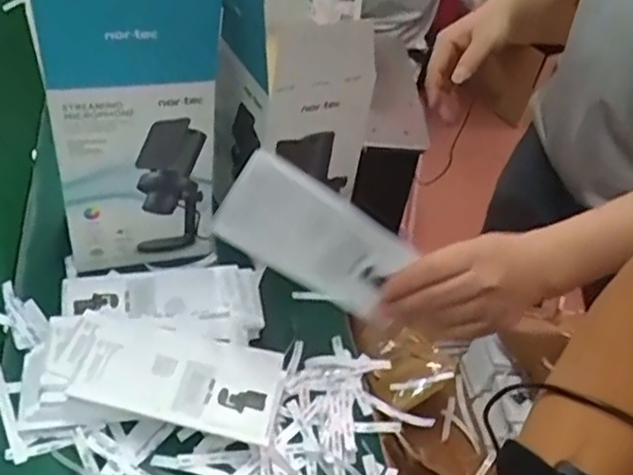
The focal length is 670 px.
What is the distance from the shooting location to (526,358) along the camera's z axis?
1032 millimetres

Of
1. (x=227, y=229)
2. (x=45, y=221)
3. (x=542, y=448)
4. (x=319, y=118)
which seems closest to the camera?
(x=542, y=448)

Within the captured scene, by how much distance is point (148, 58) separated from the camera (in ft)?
1.871

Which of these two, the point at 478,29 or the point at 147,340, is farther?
the point at 478,29

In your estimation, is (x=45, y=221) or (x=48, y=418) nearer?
(x=48, y=418)

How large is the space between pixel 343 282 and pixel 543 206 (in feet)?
1.856

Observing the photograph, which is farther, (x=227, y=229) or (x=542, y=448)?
(x=227, y=229)

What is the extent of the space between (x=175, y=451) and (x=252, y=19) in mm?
384

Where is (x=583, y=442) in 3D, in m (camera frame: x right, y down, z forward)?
(0.142, 0.109, 0.356)

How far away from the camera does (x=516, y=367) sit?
1.037m

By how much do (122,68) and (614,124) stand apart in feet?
1.774

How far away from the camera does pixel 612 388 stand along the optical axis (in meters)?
0.384

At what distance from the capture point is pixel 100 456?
573 mm

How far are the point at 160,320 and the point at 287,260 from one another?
0.627 feet

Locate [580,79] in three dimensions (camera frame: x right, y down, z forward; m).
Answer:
(0.322, -0.193, 0.817)

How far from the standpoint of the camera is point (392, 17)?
1342 millimetres

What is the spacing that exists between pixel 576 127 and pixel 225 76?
0.503 m

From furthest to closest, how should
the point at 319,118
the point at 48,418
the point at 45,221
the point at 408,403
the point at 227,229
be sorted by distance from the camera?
the point at 408,403 > the point at 45,221 > the point at 319,118 > the point at 48,418 > the point at 227,229

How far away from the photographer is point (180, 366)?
61.4 cm

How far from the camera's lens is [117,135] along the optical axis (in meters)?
0.622

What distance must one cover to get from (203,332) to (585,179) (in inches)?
20.51

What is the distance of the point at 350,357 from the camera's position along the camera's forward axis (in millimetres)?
685

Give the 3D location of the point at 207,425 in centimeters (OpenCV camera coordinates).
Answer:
(-9.5, 16.4, 58.4)
